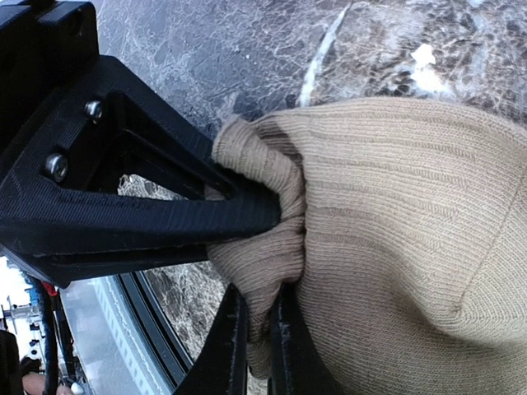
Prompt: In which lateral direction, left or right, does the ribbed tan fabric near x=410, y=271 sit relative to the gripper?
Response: Hmm, right.

